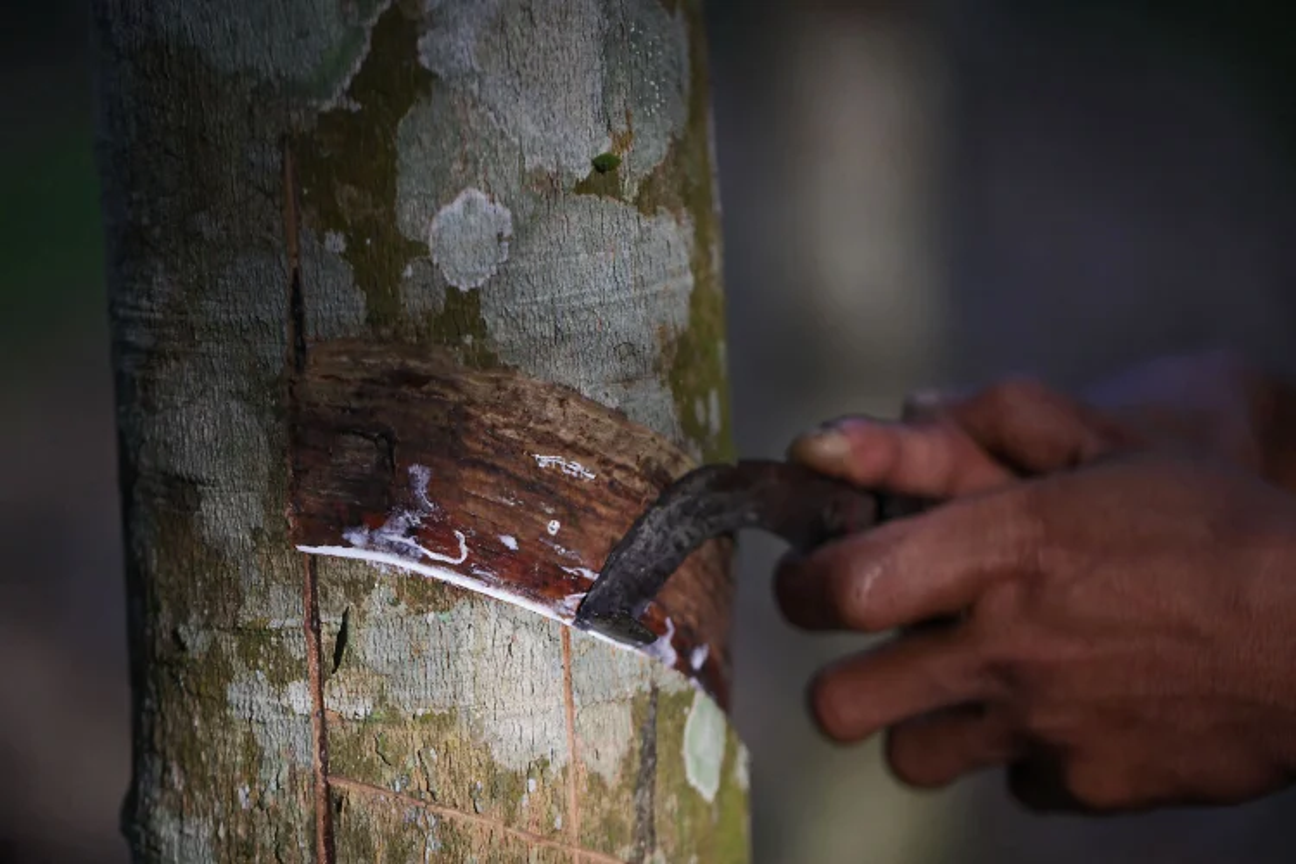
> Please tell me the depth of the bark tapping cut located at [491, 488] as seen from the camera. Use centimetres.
57 cm.
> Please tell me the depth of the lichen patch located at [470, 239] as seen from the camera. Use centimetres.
57 cm.
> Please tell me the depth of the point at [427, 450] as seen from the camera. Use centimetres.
56 cm.
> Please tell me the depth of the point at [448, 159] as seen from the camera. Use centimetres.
56 cm.
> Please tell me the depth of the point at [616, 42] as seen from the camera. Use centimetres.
58 cm.
